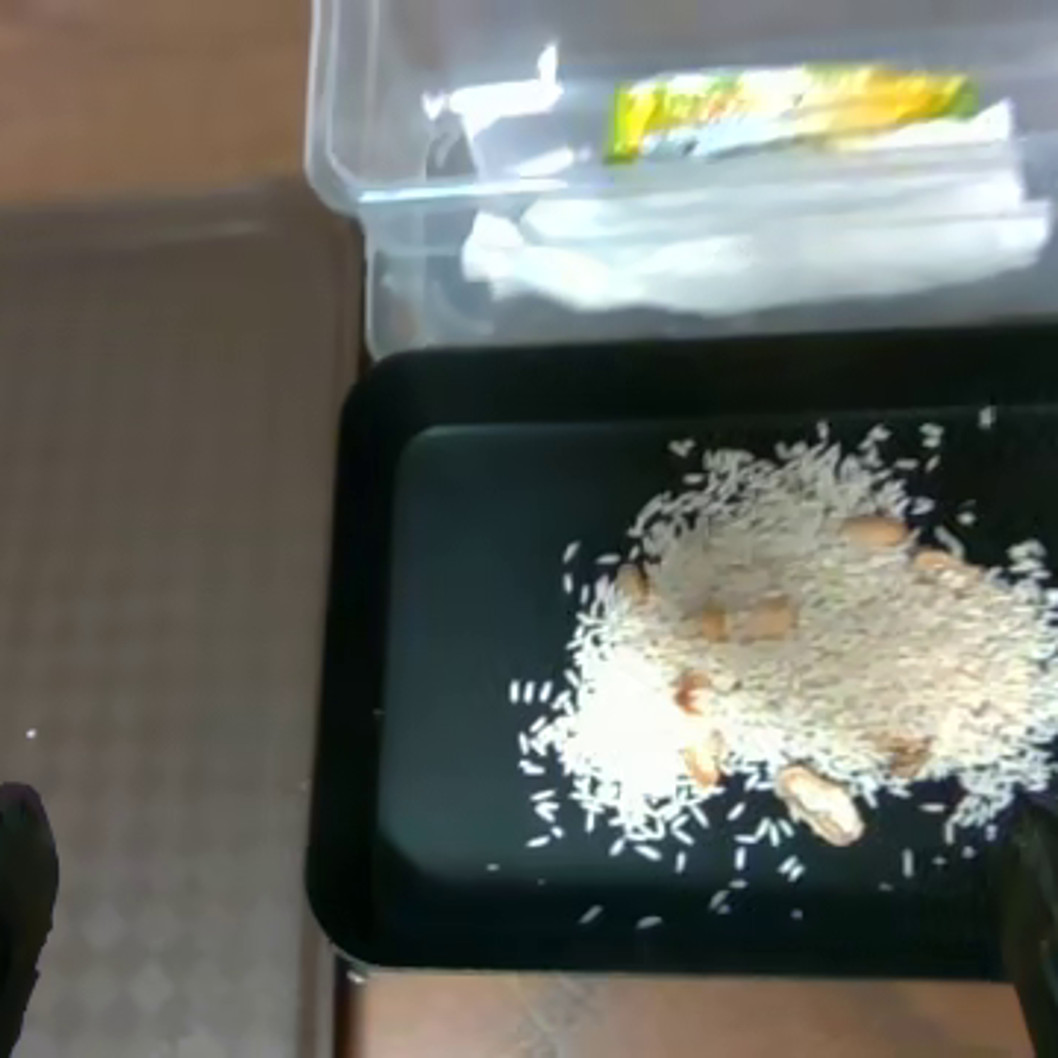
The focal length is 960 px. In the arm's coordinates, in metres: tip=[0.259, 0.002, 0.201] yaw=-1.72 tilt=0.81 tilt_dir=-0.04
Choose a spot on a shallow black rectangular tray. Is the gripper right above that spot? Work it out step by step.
Shallow black rectangular tray: pixel (504, 459)
Spot straight below the gripper: (596, 894)
Gap right in the picture ≈ -0.028 m
Gap up in the picture ≈ 0.144 m
Picture right, in the arm's axes = (cos(yaw), sin(yaw)) = (cos(-1.72), sin(-1.72)) = (-0.149, -0.989)
Picture up, in the arm's axes = (-sin(yaw), cos(yaw)) = (0.989, -0.149)
Move = gap right × picture right + gap up × picture up = -0.028 × (-0.149, -0.989) + 0.144 × (0.989, -0.149) = (0.147, 0.006) m
New position = tip + move = (0.259, 0.002) + (0.147, 0.006) = (0.406, 0.008) m
Distance to move = √(0.147² + 0.006²) = 0.147 m
Lined up (within 0.02 m)? 0.147 ≥ 0.02, so no
